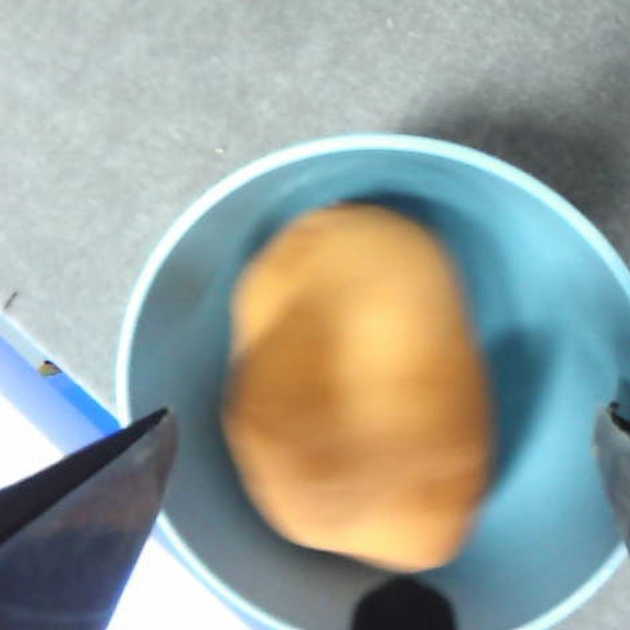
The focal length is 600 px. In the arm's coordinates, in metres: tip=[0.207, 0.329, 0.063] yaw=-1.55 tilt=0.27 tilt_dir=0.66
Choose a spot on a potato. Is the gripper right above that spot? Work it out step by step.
Potato: at (356, 423)
Going straight down, the gripper lands at: (395, 423)
Gap right in the picture ≈ -0.008 m
Gap up in the picture ≈ 0.001 m
Picture right, in the arm's axes = (cos(yaw), sin(yaw)) = (cos(-1.55), sin(-1.55)) = (0.021, -1.000)
Picture up, in the arm's axes = (-sin(yaw), cos(yaw)) = (1.000, 0.021)
Move = gap right × picture right + gap up × picture up = -0.008 × (0.021, -1.000) + 0.001 × (1.000, 0.021) = (0.001, 0.008) m
New position = tip + move = (0.207, 0.329) + (0.001, 0.008) = (0.208, 0.337) m
Distance to move = √(0.001² + 0.008²) = 0.008 m
Lined up (within 0.02 m)? 0.008 < 0.02, so yes
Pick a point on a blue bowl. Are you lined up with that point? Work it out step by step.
Blue bowl: at (565, 328)
Going straight down, the gripper lands at: (395, 423)
Gap right in the picture ≈ 0.039 m
Gap up in the picture ≈ 0.017 m
Picture right, in the arm's axes = (cos(yaw), sin(yaw)) = (cos(-1.55), sin(-1.55)) = (0.021, -1.000)
Picture up, in the arm's axes = (-sin(yaw), cos(yaw)) = (1.000, 0.021)
Move = gap right × picture right + gap up × picture up = 0.039 × (0.021, -1.000) + 0.017 × (1.000, 0.021) = (0.018, -0.039) m
New position = tip + move = (0.207, 0.329) + (0.018, -0.039) = (0.225, 0.290) m
Distance to move = √(0.018² + (-0.039)²) = 0.043 m
Lined up (within 0.02 m)? 0.043 ≥ 0.02, so no
